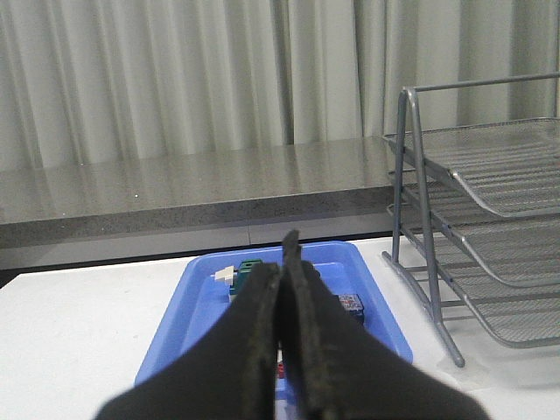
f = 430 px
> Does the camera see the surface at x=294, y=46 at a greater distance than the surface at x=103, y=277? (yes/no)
yes
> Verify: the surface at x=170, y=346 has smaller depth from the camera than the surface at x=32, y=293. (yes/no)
yes
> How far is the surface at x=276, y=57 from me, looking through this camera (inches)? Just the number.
46.2
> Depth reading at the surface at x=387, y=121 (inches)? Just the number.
48.6
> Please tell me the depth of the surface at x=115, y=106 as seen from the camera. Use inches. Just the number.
48.8
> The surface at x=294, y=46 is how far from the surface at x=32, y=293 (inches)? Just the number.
33.6
